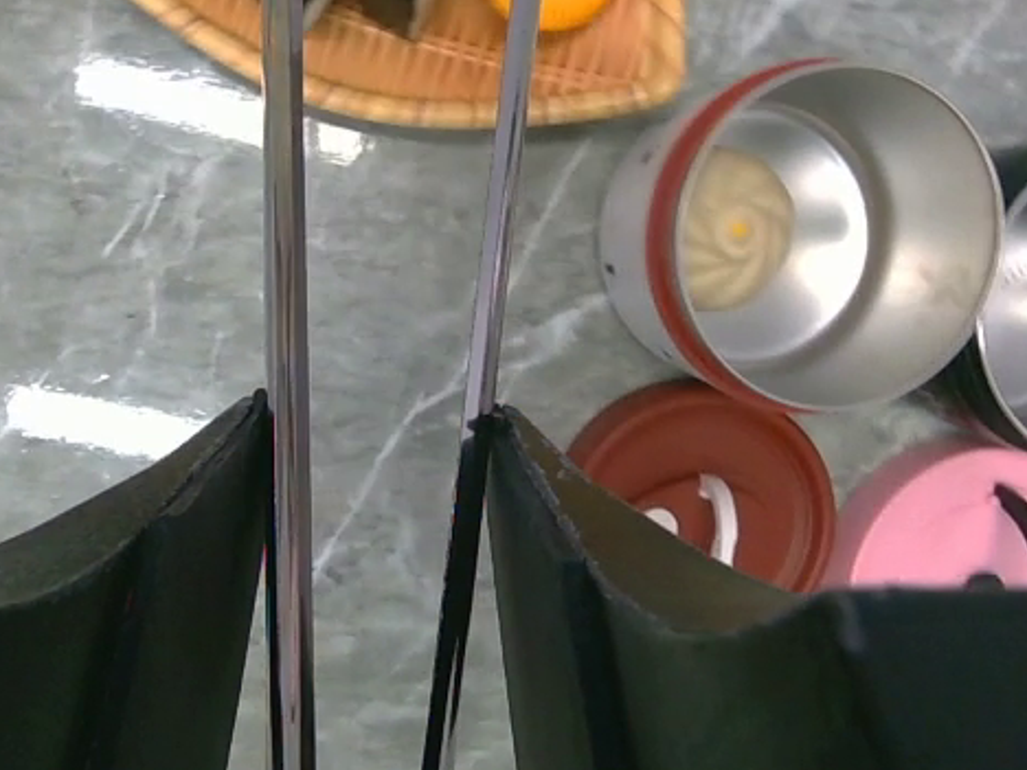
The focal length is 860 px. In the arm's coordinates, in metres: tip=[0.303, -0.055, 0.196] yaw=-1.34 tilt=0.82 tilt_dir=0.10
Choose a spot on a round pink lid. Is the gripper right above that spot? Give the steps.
Round pink lid: at (951, 510)
Where the gripper would land: (339, 326)
Error right in the picture ~ 0.248 m
Error up in the picture ~ -0.075 m
Picture right, in the arm's axes = (cos(yaw), sin(yaw)) = (cos(-1.34), sin(-1.34)) = (0.229, -0.973)
Picture up, in the arm's axes = (-sin(yaw), cos(yaw)) = (0.973, 0.229)
Move = error right * picture right + error up * picture up = 0.248 * (0.229, -0.973) + (-0.075) * (0.973, 0.229) = (-0.016, -0.258) m
Goal = tip + move = (0.303, -0.055) + (-0.016, -0.258) = (0.287, -0.313) m
Length of the move = sqrt((-0.016)**2 + (-0.258)**2) = 0.258 m
Lined up (within 0.02 m)? 0.258 >= 0.02, so no
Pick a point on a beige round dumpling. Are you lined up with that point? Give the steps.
Beige round dumpling: at (736, 229)
Where the gripper would land: (339, 326)
Error right in the picture ~ 0.132 m
Error up in the picture ~ 0.038 m
Picture right, in the arm's axes = (cos(yaw), sin(yaw)) = (cos(-1.34), sin(-1.34)) = (0.229, -0.973)
Picture up, in the arm's axes = (-sin(yaw), cos(yaw)) = (0.973, 0.229)
Move = error right * picture right + error up * picture up = 0.132 * (0.229, -0.973) + 0.038 * (0.973, 0.229) = (0.067, -0.120) m
Goal = tip + move = (0.303, -0.055) + (0.067, -0.120) = (0.370, -0.175) m
Length of the move = sqrt(0.067**2 + (-0.120)**2) = 0.137 m
Lined up (within 0.02 m)? 0.137 >= 0.02, so no
